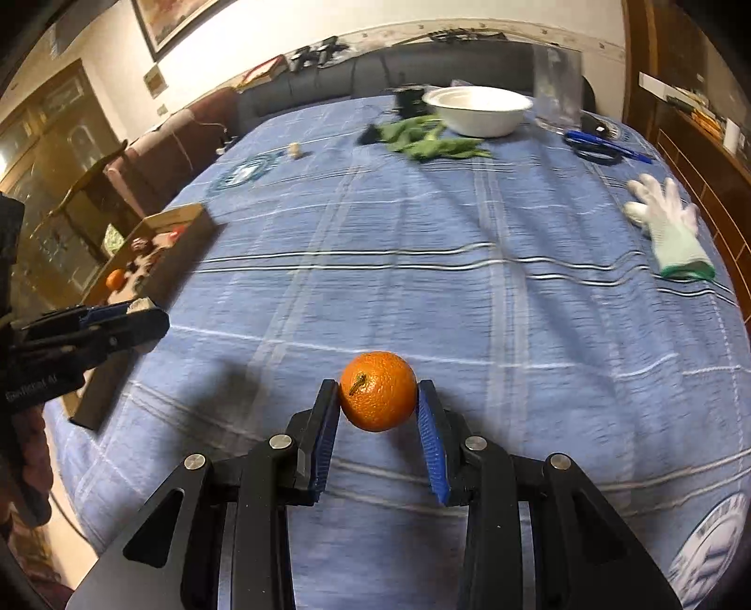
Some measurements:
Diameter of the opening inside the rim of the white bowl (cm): 13.2
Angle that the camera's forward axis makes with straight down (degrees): 38
